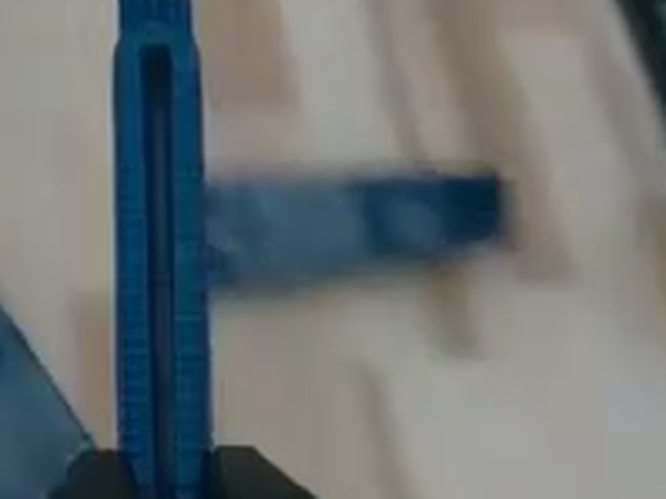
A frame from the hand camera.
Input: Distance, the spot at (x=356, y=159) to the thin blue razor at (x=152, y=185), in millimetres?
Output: Roughly 306 millimetres.
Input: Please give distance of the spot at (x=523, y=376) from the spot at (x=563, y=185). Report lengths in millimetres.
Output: Roughly 83 millimetres.
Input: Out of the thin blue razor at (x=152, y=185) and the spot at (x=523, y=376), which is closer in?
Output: The thin blue razor at (x=152, y=185).
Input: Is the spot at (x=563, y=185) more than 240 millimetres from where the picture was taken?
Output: Yep.
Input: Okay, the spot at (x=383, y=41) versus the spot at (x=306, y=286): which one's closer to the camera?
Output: The spot at (x=306, y=286).
